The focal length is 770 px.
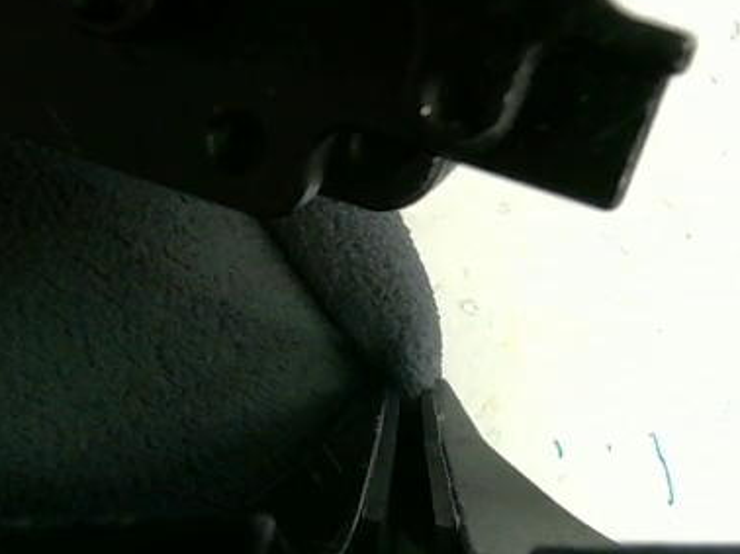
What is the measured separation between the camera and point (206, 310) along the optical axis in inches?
5.59

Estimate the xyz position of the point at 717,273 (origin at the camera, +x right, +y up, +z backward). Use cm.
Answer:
(10.5, 0.1, -22.7)

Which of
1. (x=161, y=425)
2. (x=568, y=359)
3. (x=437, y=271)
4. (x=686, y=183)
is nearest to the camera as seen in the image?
(x=161, y=425)

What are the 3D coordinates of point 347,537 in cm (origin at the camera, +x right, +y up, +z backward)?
(-0.2, -2.5, -7.3)

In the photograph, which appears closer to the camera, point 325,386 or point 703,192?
point 325,386

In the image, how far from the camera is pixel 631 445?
205mm

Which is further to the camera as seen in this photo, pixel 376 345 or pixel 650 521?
pixel 650 521

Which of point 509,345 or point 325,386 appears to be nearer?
point 325,386

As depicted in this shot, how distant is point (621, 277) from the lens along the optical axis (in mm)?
203

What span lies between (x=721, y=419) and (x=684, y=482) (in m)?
0.03

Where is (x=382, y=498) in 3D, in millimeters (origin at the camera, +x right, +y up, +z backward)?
(2, -27, -93)

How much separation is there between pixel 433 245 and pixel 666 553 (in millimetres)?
137

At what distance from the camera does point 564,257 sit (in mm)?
191

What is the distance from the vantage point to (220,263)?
144 mm

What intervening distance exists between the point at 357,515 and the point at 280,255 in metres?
0.08

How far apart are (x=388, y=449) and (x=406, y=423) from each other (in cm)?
3.2

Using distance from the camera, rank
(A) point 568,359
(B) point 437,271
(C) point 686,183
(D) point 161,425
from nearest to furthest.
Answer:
(D) point 161,425, (B) point 437,271, (A) point 568,359, (C) point 686,183

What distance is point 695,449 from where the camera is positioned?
0.728 feet

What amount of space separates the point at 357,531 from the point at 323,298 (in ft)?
0.25

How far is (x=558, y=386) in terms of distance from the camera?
0.19 metres

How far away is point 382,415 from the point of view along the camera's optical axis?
120 mm

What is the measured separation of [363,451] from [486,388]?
79 millimetres

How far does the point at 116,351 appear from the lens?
0.14m
